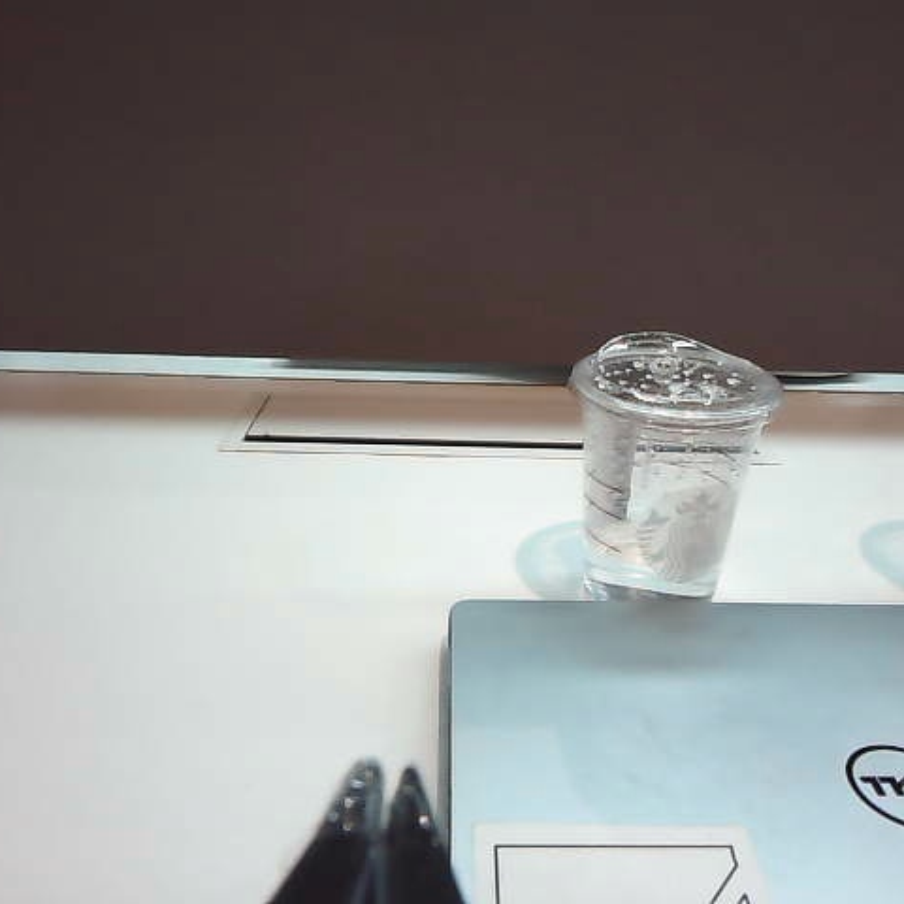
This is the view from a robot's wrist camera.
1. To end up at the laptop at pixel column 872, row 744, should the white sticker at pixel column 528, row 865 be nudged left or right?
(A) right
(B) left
A
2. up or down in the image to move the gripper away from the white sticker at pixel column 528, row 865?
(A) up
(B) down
A
